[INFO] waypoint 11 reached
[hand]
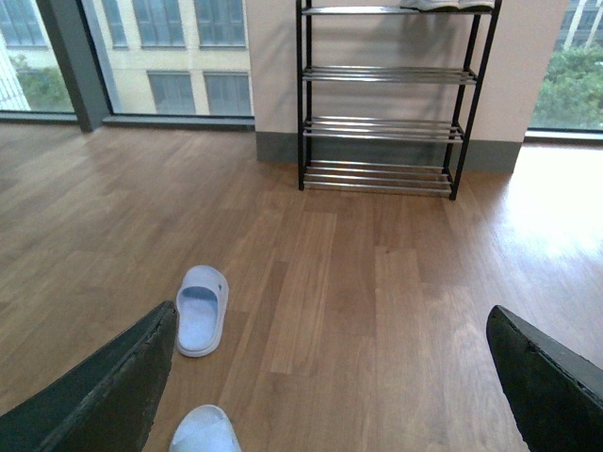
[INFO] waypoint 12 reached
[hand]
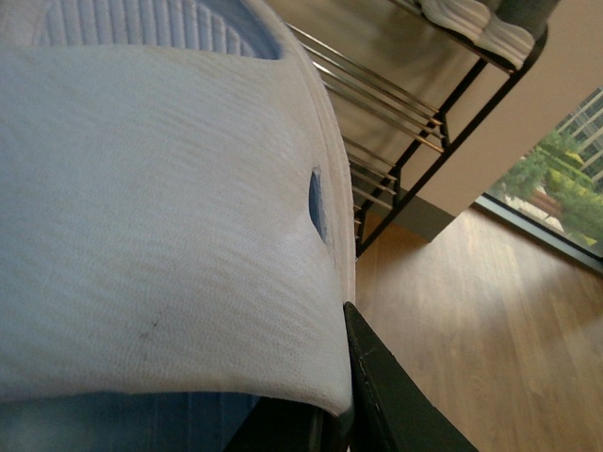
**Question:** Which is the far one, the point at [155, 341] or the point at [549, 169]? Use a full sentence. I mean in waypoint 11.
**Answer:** Of the two, the point at [155, 341] and the point at [549, 169], the farther is the point at [549, 169].

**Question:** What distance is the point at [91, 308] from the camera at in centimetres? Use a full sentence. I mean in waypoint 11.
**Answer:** From where the picture was taken, the point at [91, 308] is about 81.8cm away.

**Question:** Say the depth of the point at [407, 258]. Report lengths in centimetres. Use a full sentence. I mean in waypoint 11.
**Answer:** The depth at the point at [407, 258] is 95.0cm.

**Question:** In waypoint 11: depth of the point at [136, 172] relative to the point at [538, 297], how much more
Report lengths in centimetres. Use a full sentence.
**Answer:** Relative to the point at [538, 297], the point at [136, 172] is further back by 60.7cm.

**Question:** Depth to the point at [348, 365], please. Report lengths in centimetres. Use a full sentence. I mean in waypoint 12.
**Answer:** The distance from the camera to the point at [348, 365] is 7.3cm.

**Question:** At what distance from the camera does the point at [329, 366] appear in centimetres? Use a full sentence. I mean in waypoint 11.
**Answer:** The point at [329, 366] appears at a camera distance of 68.7cm.

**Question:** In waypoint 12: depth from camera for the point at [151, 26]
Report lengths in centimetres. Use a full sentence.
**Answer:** The point at [151, 26] lies at roughly 9.2cm from the camera.

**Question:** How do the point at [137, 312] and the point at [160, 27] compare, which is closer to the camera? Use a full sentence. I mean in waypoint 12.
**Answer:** For the point at [137, 312] versus the point at [160, 27], closer to the camera is the point at [137, 312].

